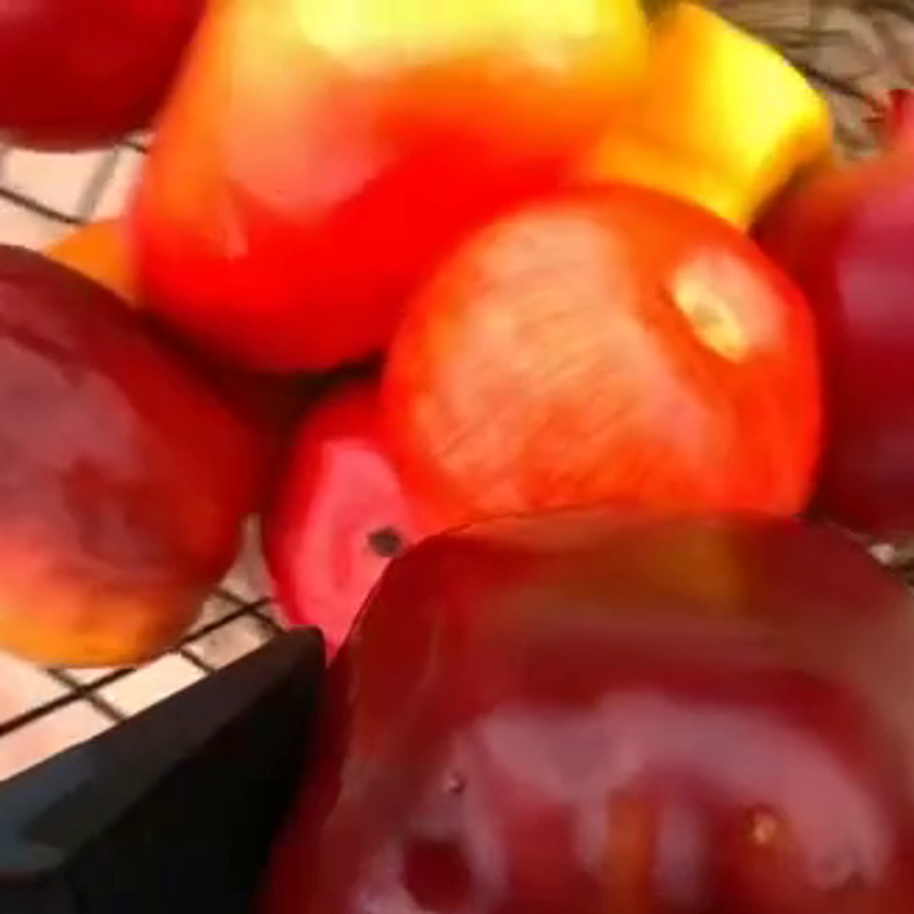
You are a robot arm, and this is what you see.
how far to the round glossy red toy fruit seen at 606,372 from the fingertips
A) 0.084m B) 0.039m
B) 0.039m
